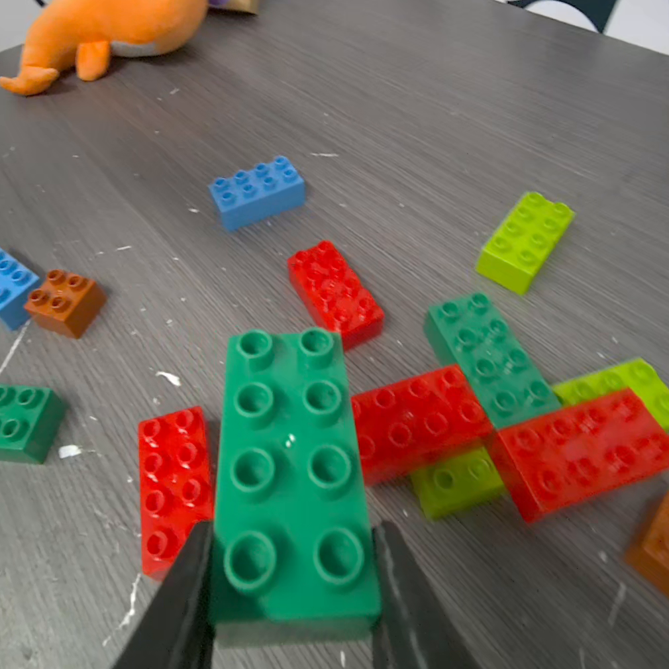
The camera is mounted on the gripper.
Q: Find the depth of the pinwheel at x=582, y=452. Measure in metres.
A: approx. 0.179 metres
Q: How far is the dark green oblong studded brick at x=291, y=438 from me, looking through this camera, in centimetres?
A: approx. 9.6 centimetres
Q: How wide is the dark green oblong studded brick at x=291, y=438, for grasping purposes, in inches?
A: approx. 1.2 inches
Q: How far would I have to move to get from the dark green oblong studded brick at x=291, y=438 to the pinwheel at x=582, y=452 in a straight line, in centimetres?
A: approx. 14.7 centimetres
